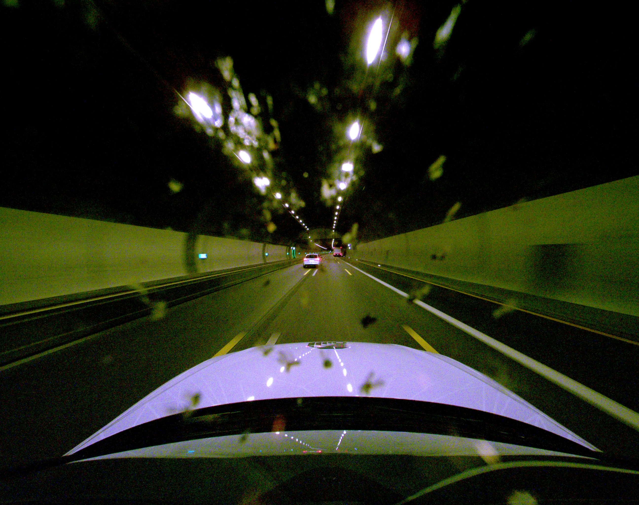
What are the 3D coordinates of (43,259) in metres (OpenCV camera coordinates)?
(-9.93, 0.28, 8.46)

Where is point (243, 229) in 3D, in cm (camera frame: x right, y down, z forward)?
(-886, -233, 2643)

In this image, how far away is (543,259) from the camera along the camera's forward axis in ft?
24.4

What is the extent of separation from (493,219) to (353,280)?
6704mm

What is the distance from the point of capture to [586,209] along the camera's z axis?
6163 millimetres

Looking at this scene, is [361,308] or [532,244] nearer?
[361,308]

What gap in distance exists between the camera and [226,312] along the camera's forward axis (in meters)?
6.17

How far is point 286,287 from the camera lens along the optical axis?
34.2 ft

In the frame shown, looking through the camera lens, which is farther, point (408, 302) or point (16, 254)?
point (16, 254)

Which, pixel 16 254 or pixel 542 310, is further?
pixel 16 254

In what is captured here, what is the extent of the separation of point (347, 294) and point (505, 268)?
6030 mm

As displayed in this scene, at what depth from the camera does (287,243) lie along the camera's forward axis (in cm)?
5496

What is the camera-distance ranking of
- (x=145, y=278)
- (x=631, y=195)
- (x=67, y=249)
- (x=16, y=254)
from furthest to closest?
(x=145, y=278) > (x=67, y=249) > (x=16, y=254) > (x=631, y=195)

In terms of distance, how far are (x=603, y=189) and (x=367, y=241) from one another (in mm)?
33717

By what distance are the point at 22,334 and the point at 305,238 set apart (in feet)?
204

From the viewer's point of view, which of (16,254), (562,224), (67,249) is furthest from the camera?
(67,249)

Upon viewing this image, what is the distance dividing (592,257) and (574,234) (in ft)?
2.50

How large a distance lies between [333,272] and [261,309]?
466 inches

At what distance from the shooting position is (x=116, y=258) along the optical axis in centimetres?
1142

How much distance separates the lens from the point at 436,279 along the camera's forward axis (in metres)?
12.1

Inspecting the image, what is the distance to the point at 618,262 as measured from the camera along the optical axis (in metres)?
5.51

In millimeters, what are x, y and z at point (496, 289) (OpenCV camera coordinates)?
(6165, 1369, 8560)

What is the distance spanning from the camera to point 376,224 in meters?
27.6
